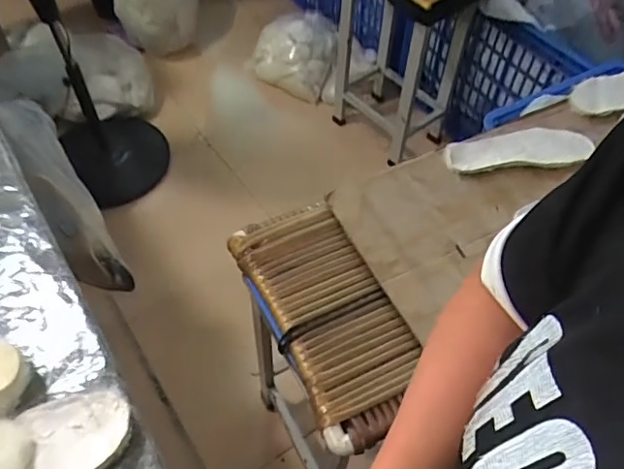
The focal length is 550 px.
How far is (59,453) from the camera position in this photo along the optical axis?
0.505 metres

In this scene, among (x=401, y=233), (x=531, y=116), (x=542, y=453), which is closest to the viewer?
(x=542, y=453)

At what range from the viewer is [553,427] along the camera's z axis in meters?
0.247

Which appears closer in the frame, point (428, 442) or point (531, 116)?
point (428, 442)

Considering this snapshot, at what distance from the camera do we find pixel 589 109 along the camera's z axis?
41.99 inches

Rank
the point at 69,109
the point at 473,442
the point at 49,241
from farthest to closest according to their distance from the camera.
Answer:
1. the point at 69,109
2. the point at 49,241
3. the point at 473,442

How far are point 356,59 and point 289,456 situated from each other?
134.7cm

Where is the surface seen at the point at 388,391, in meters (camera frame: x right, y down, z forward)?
(0.103, 0.213, 0.750)

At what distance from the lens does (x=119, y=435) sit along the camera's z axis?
510 millimetres

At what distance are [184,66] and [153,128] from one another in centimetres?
23.8

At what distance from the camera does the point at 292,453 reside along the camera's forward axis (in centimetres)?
127.8

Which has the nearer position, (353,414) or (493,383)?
(493,383)

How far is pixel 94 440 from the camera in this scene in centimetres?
50.9

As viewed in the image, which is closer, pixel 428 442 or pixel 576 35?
pixel 428 442

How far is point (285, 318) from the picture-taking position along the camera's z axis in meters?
0.823

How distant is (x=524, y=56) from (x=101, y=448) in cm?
134.6

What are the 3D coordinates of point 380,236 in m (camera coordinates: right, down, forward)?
(0.110, 0.004, 0.888)

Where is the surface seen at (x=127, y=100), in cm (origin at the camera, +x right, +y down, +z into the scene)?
(-60.7, -44.1, 179.3)

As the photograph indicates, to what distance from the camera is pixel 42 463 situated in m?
0.501

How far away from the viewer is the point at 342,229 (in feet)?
2.995

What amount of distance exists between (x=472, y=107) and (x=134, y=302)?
123.6 centimetres

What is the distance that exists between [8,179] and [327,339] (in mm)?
482

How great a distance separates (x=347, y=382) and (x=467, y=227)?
339 mm
